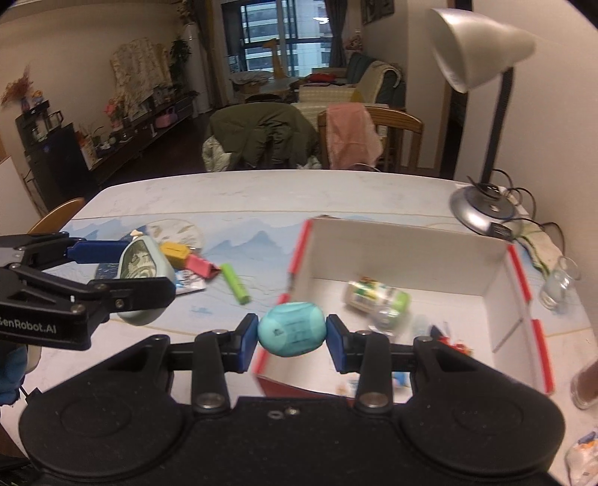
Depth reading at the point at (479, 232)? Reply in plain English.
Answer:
I'd say 465 millimeters.
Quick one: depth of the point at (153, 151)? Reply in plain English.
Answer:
3294 millimeters.
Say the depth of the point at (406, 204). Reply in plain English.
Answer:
555 millimeters or so.
